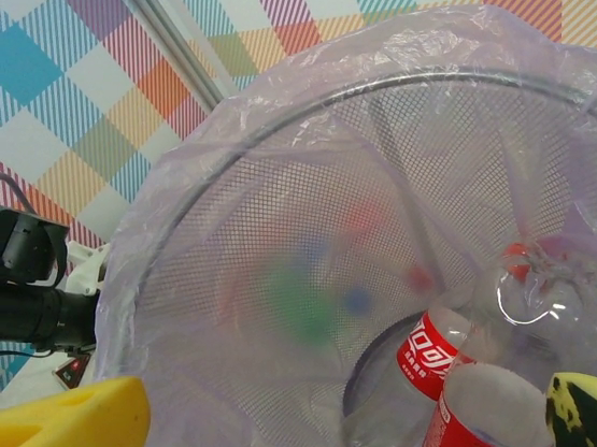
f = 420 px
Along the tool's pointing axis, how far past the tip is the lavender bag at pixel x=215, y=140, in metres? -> About 0.191 metres
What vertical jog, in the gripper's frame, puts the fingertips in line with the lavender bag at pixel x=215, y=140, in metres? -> 0.012 metres up
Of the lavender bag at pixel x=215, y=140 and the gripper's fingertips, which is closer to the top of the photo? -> The lavender bag at pixel x=215, y=140
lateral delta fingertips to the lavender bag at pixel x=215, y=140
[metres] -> 0.078 metres to the left
